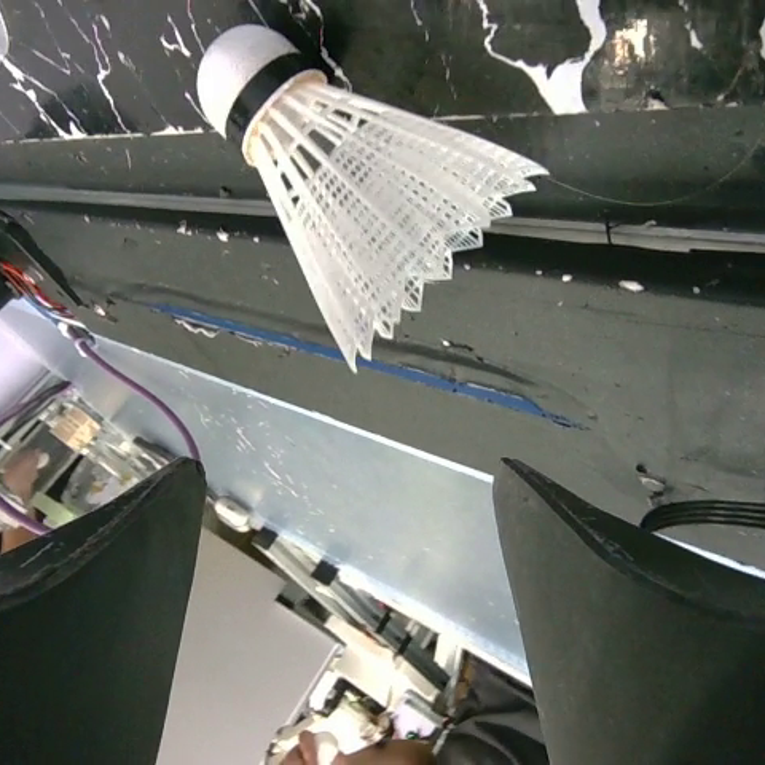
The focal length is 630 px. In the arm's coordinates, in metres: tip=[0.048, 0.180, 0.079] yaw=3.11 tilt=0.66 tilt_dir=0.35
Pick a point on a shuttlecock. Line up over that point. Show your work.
Shuttlecock: pixel (381, 190)
Going straight down, the gripper lands at: (488, 280)
Offset right in the image ≈ -0.020 m
Offset up in the image ≈ 0.042 m
Image right, in the arm's axes = (cos(yaw), sin(yaw)) = (cos(3.11), sin(3.11)) = (-1.000, 0.032)
Image up, in the arm's axes = (-sin(yaw), cos(yaw)) = (-0.032, -1.000)
Move = offset right × image right + offset up × image up = -0.020 × (-1.000, 0.032) + 0.042 × (-0.032, -1.000) = (0.019, -0.043) m
Target = tip + move = (0.048, 0.180) + (0.019, -0.043) = (0.067, 0.137) m
Distance to move = √(0.019² + (-0.043)²) = 0.047 m
Lined up to begin with (within 0.02 m)? 0.047 ≥ 0.02, so no
